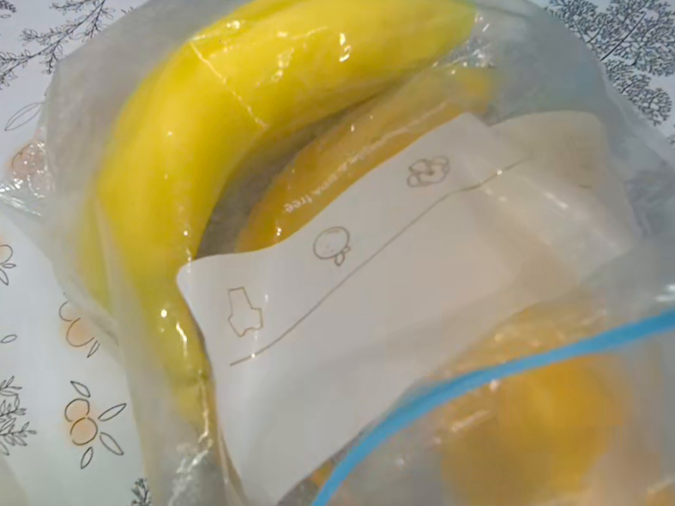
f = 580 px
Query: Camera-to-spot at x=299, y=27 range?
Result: 0.178 m
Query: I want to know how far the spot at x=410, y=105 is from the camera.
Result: 0.192 m
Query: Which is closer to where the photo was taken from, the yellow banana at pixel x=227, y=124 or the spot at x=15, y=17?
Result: The yellow banana at pixel x=227, y=124
